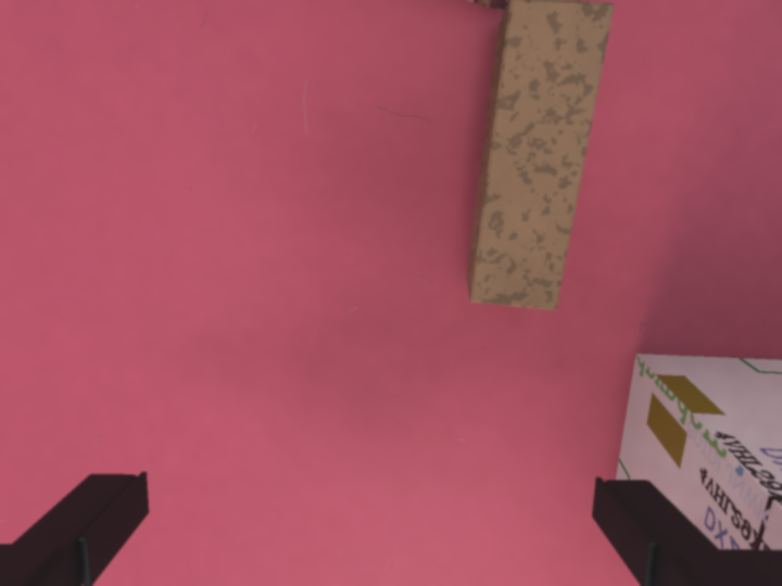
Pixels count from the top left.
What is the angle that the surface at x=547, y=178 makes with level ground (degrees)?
0 degrees
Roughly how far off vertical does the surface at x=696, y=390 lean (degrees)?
0 degrees
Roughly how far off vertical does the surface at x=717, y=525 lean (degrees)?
0 degrees
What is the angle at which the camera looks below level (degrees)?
72 degrees
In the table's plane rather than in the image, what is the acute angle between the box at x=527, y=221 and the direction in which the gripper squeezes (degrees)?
87 degrees
